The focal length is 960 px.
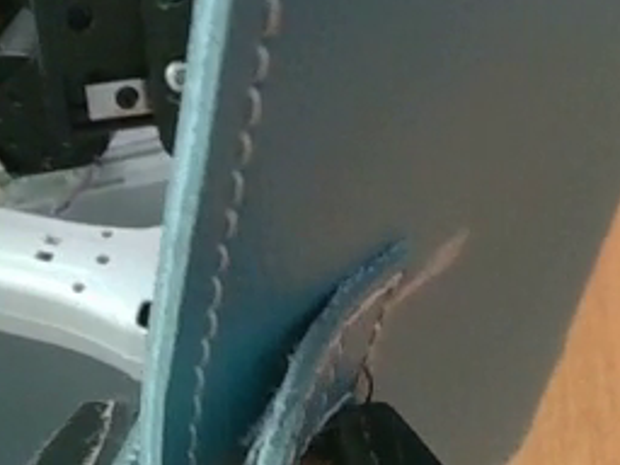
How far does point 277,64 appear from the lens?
0.218ft

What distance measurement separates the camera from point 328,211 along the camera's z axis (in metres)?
0.082

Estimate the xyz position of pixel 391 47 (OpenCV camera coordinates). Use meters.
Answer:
(0.006, -0.015, 0.074)

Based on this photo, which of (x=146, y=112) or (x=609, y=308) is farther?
(x=609, y=308)

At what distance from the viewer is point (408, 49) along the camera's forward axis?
0.076 meters

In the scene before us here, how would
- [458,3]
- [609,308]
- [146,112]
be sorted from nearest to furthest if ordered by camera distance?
[458,3]
[146,112]
[609,308]

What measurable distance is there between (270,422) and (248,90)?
32 millimetres

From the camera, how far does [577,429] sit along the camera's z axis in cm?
49.9

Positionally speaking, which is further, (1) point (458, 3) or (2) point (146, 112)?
(2) point (146, 112)

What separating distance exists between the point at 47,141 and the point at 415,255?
10.60 inches

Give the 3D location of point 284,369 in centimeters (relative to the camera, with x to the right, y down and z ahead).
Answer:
(-0.2, 1.2, 8.7)

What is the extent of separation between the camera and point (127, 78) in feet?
0.747

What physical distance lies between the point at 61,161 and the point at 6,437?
13.31 inches

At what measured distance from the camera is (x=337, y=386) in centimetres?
9.6

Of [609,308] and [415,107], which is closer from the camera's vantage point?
[415,107]

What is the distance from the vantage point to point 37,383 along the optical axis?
660 mm

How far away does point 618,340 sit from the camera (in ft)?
1.721

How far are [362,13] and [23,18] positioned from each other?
0.302 m

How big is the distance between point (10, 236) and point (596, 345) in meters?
0.309

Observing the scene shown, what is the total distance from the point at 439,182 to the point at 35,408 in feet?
1.959

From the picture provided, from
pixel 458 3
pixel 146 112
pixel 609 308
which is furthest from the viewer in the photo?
pixel 609 308

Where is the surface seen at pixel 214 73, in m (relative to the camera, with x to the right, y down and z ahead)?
(-0.007, -0.011, 0.064)

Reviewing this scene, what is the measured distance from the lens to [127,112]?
0.232m
